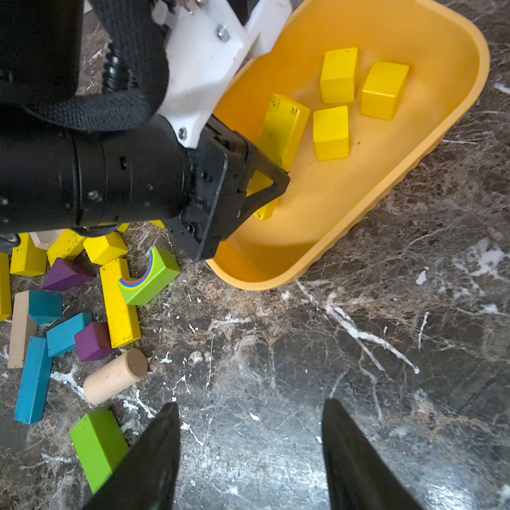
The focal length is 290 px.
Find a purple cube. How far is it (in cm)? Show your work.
Pixel: (94, 347)
Edges: (76, 345), (109, 338)
Span in the image = √((109 − 76)² + (345 − 338)²) = 34 px
Physical span ≈ 3.5 cm
Distance from the camera = focal length × physical span / span in the image = 290 × 3.5 / 34 = 29.9 cm
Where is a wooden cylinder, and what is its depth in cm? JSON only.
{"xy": [117, 376], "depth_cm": 28.1}
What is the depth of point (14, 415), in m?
0.338
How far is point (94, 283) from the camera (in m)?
0.357
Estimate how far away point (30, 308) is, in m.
0.329
